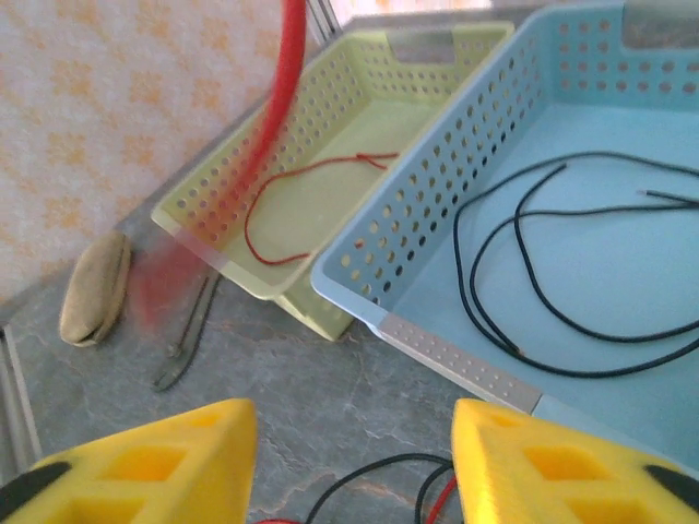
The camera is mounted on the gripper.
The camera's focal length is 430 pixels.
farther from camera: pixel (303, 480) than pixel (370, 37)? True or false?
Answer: false
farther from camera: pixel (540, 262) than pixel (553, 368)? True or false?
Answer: true
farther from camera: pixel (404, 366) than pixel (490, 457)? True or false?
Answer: true
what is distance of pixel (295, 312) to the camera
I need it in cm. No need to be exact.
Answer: 29 centimeters
